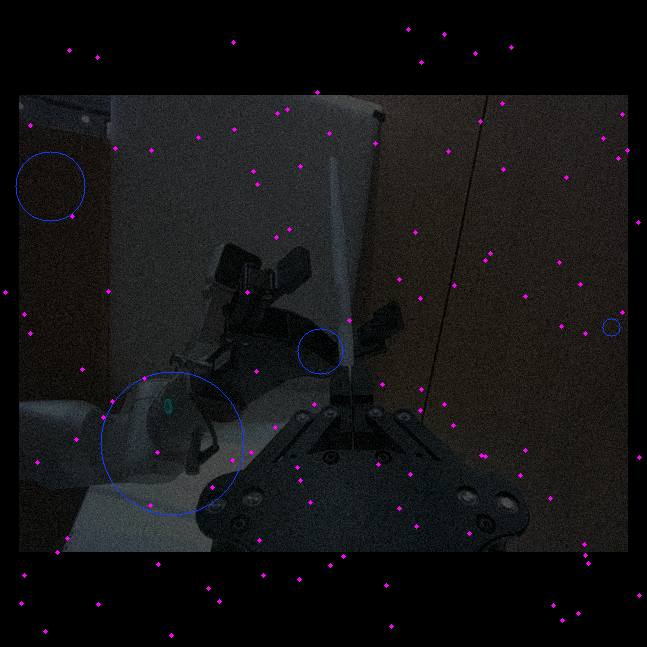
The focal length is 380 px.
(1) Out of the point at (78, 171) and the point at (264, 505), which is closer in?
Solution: The point at (264, 505)
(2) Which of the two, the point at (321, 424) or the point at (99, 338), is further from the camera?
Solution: The point at (99, 338)
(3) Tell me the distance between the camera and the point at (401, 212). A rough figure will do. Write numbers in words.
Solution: Twenty-eight inches
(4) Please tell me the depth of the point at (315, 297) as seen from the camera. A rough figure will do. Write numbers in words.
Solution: Thirty-five inches
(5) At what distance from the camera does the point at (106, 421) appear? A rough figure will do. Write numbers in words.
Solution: Fourteen inches
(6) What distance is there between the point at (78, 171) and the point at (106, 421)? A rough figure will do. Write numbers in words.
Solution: Twenty-one inches
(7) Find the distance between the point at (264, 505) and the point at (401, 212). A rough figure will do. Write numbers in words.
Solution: Twenty-seven inches
